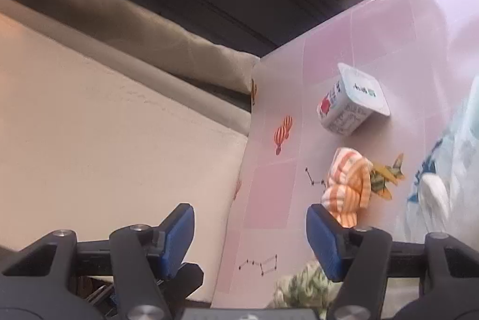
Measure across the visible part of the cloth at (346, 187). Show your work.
Physical span: about 4.8 cm
Endpoints: (326, 182), (371, 193)
Span in the image = sqrt((371 - 326)^2 + (193 - 182)^2) = 46 px
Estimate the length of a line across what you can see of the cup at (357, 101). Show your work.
Physical span: about 7.8 cm
Endpoints: (342, 135), (370, 75)
Span in the image = sqrt((370 - 342)^2 + (135 - 75)^2) = 66 px
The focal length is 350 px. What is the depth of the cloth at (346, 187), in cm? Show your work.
Depth = focal length * physical span / span in the image = 350 * 4.8 / 46 = 36.5 cm
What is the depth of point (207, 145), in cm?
55.6
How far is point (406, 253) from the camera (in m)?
0.081
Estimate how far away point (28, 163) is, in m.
0.388
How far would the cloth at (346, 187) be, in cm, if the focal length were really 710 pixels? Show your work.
Depth = focal length * physical span / span in the image = 710 * 4.8 / 46 = 74.1 cm
